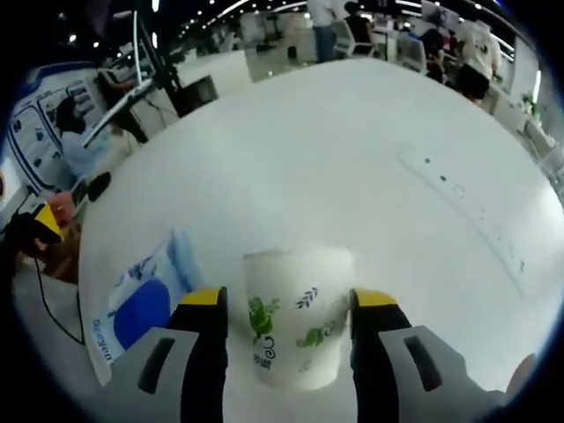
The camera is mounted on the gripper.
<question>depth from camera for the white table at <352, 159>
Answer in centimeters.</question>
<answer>21.4 cm.</answer>
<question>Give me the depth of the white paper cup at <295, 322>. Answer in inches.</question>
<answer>About 3.0 in.</answer>
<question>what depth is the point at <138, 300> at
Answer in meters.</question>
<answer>That's 0.135 m.</answer>
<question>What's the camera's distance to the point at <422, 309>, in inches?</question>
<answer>Estimated at 4.3 in.</answer>
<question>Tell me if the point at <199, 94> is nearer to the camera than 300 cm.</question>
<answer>Yes.</answer>
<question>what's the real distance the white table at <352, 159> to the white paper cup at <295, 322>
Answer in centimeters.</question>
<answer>Roughly 19.4 cm.</answer>
